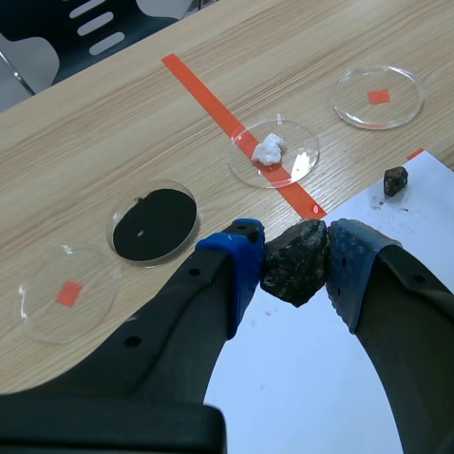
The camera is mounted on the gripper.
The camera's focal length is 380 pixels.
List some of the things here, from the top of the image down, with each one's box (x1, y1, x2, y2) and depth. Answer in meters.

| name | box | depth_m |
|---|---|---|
| clear petri dish | [333, 66, 425, 130] | 0.386 |
| clear petri dish | [227, 119, 319, 188] | 0.364 |
| white lump | [252, 133, 287, 165] | 0.354 |
| clear petri dish | [106, 180, 199, 267] | 0.347 |
| clear petri dish | [16, 245, 120, 343] | 0.326 |

